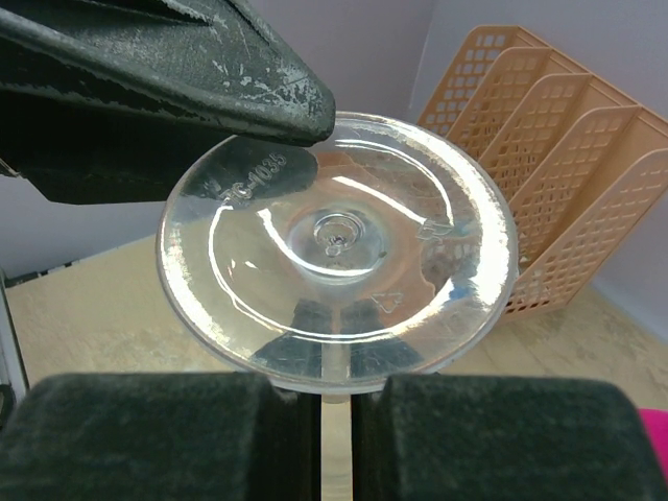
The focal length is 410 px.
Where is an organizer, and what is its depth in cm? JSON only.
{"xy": [574, 153], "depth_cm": 47.5}
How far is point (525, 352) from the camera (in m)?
0.538
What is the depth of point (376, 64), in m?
0.710
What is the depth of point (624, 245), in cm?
60.1
